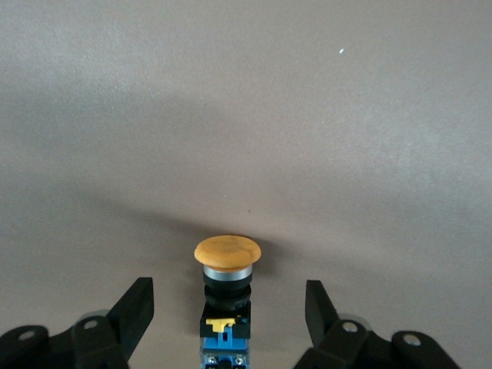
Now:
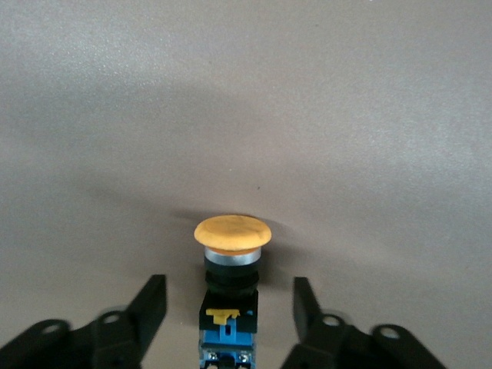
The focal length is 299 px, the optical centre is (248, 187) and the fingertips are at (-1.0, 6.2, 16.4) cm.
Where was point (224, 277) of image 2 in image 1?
[220, 290]
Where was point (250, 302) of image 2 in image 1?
[244, 312]
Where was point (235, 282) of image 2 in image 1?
[231, 295]
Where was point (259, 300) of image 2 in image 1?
[251, 309]
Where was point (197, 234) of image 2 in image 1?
[197, 255]
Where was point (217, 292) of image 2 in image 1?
[215, 304]
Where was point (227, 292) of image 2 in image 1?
[223, 303]
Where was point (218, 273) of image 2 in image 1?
[216, 287]
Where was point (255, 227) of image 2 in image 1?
[247, 247]
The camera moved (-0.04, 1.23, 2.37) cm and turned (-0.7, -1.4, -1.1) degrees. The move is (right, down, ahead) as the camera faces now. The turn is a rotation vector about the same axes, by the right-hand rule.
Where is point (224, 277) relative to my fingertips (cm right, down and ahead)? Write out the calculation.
Match in image 1: (220, 290)
Lens distortion: small
Corrected for the turn = (220, 290) rotated by (0.7, 1.4, 1.1) degrees = (226, 285)
Shift in y = 285 - 277 = 8 px, too small to triangulate
Estimated depth ≈ 14.5 cm
Right of the camera = (x - centre x) × depth / focal length = (224 - 248) × 14.5 / 299 = -1.2 cm
Down from the camera = (y - centre y) × depth / focal length = (277 - 187) × 14.5 / 299 = 4.4 cm
Offset = (right, down, depth) - fingertips = (-1.2, 4.4, 14.5) - (-1.0, 6.2, 16.4) = (-0.2, -1.8, -1.9) cm
Between the fingers? no
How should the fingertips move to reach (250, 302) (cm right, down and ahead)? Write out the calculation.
Match in image 1: (244, 312)
Lens distortion: small
Corrected for the turn = (244, 312) rotated by (0.7, 1.4, 1.1) degrees = (249, 308)
Shift in y = 308 - 302 = 6 px, too small to triangulate
Estimated depth ≈ 14.8 cm
Right of the camera = (x - centre x) × depth / focal length = (250 - 248) × 14.8 / 299 = 0.1 cm
Down from the camera = (y - centre y) × depth / focal length = (302 - 187) × 14.8 / 299 = 5.7 cm
Offset = (right, down, depth) - fingertips = (0.1, 5.7, 14.8) - (-1.0, 6.2, 16.4) = (1.1, -0.5, -1.6) cm
Between the fingers? yes
